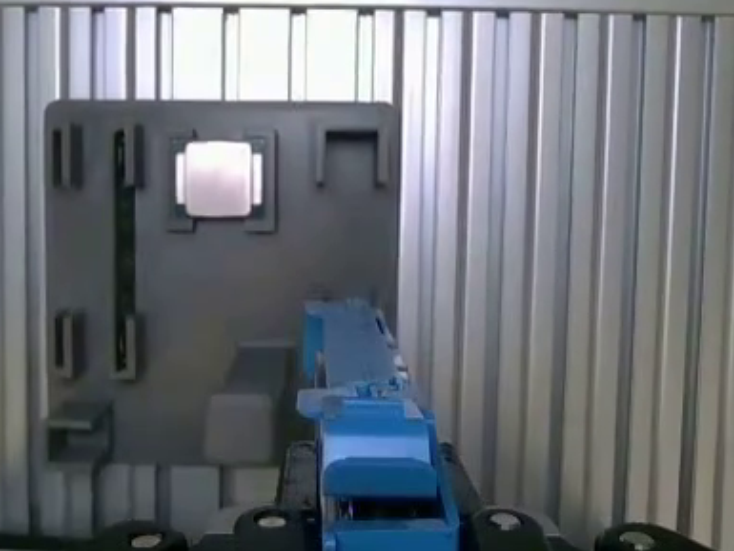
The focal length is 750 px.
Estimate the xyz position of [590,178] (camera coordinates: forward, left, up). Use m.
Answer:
(0.448, -0.130, 0.058)

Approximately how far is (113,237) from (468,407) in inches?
9.02

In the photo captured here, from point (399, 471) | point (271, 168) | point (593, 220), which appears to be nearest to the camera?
point (399, 471)

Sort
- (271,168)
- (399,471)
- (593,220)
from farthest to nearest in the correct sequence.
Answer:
(593,220) → (271,168) → (399,471)

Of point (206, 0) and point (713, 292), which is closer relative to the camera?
point (206, 0)

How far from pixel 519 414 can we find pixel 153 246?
9.46 inches

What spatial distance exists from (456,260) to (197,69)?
0.189 m

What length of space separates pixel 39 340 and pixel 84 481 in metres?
0.091

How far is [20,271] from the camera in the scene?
0.434m

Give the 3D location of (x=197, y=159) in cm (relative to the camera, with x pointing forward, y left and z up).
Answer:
(41.5, 9.6, 6.6)

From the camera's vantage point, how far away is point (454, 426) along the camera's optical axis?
1.512ft

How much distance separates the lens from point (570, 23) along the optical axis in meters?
0.443

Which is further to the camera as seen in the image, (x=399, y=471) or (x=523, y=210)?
(x=523, y=210)

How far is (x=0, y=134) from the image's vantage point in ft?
1.398

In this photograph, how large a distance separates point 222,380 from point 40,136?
0.180m

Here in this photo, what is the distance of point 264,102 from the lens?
428mm

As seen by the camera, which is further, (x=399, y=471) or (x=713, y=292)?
(x=713, y=292)

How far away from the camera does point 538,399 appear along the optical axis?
460mm

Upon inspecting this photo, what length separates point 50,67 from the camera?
1.387 feet

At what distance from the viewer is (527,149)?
444 millimetres

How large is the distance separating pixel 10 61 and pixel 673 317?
42.0 centimetres

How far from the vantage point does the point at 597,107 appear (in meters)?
0.446

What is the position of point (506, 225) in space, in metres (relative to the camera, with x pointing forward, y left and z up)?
(0.448, -0.081, 0.030)
